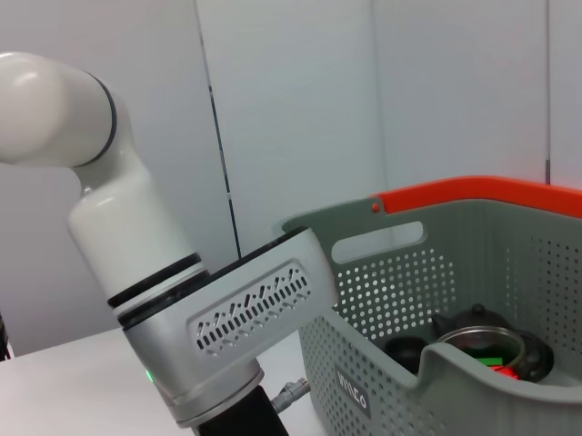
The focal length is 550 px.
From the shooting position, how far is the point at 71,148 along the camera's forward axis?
0.309 m

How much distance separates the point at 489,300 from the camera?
2.042ft

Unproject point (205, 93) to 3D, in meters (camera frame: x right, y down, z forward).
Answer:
(-0.144, -0.206, 0.883)

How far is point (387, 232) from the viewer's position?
3.170 feet

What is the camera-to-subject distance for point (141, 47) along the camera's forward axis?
0.838m

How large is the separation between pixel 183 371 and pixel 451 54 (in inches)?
22.11

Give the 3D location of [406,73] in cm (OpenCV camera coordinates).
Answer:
(16.1, -21.7, 80.7)

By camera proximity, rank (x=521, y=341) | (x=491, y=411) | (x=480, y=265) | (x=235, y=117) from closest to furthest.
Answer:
1. (x=491, y=411)
2. (x=521, y=341)
3. (x=480, y=265)
4. (x=235, y=117)

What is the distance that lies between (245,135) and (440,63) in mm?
341

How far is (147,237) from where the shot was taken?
12.46 inches

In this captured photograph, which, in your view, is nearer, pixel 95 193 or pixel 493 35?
pixel 95 193

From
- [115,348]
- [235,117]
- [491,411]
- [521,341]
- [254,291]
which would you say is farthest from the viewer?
[235,117]

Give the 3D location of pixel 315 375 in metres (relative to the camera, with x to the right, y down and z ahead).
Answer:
(0.017, 0.142, 0.509)

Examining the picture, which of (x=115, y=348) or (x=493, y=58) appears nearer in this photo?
(x=493, y=58)

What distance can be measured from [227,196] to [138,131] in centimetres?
18.0

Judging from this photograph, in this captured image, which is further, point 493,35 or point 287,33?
point 287,33

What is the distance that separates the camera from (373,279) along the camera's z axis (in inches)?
23.37

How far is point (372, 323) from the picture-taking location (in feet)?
1.988

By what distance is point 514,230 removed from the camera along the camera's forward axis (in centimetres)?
57.7

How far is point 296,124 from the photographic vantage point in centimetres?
91.9

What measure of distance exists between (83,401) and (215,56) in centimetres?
53.4

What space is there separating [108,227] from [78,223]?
0.75 inches

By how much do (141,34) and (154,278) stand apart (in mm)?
631
